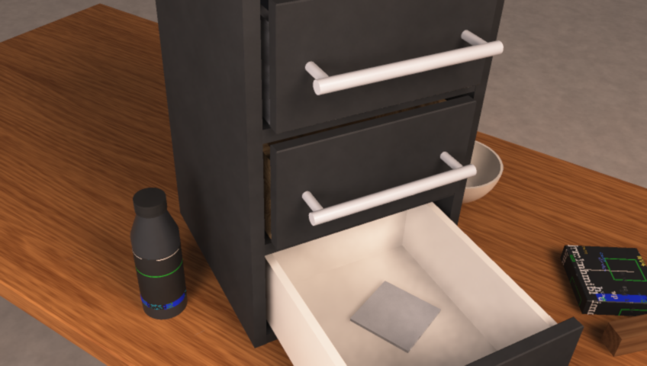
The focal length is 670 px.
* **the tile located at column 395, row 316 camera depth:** 26 inches.
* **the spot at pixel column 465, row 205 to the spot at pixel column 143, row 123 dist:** 19 inches.
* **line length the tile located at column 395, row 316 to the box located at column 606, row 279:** 10 inches.
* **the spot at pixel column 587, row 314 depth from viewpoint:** 28 inches.
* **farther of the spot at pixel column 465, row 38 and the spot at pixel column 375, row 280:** The spot at pixel column 375, row 280.
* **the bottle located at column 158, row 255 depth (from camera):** 25 inches.
